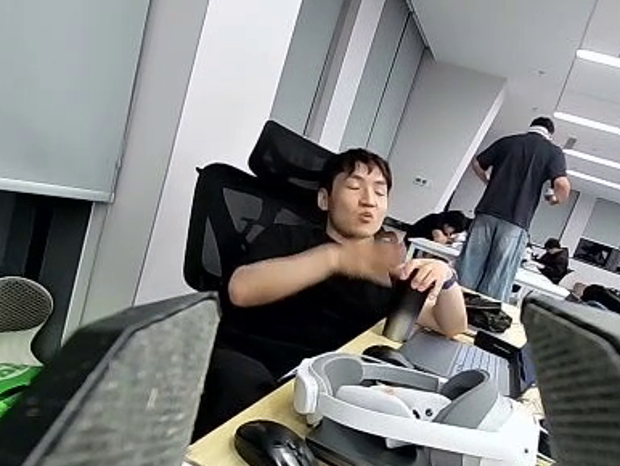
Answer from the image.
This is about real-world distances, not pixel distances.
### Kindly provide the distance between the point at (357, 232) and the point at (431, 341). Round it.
0.3 m

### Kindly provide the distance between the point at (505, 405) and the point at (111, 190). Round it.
1.3 m

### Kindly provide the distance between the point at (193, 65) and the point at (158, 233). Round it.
0.5 m

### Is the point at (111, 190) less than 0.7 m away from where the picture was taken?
no

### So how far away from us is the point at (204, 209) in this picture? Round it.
1.2 m

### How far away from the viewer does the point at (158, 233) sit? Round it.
1.5 m

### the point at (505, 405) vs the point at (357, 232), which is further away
the point at (357, 232)

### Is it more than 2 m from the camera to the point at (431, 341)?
no

